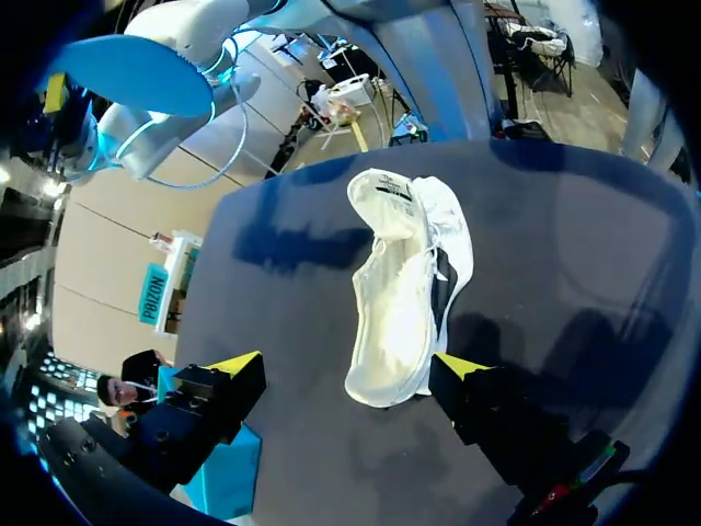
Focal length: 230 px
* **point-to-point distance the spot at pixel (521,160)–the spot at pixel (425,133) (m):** 0.790
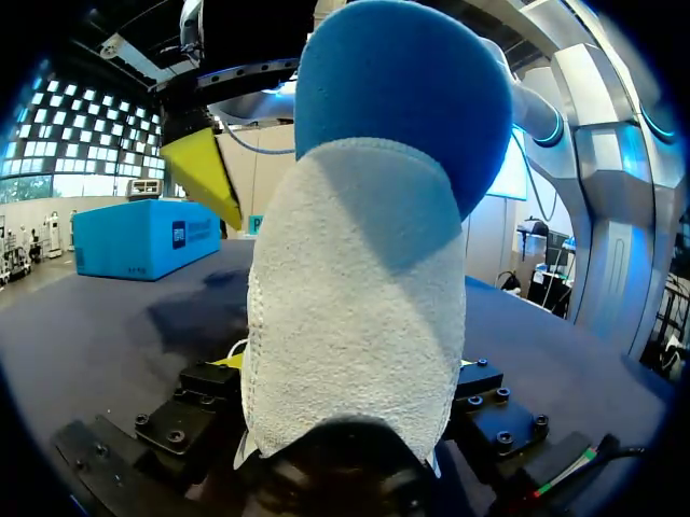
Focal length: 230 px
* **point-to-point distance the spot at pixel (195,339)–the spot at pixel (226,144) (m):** 2.743
